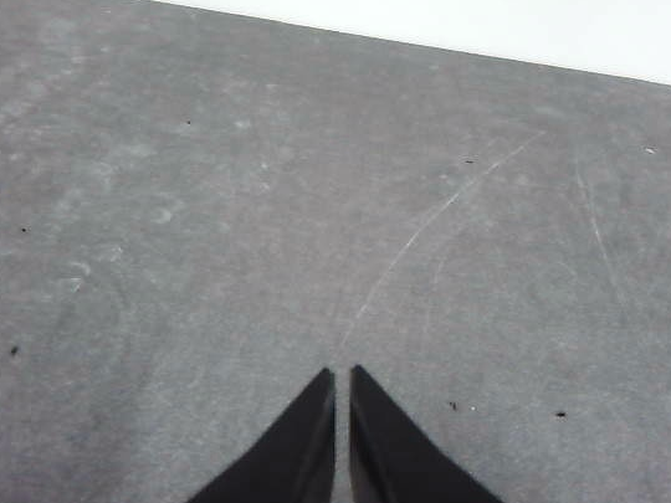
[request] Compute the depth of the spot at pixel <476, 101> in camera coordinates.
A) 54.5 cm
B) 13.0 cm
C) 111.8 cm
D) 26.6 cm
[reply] A
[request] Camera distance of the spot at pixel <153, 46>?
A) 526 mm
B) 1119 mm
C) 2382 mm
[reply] A
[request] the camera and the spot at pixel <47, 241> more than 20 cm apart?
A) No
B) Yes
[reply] B
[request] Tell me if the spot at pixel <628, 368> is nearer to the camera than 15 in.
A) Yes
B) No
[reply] A
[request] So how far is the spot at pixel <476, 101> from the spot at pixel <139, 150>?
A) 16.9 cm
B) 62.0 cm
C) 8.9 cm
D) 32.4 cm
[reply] D
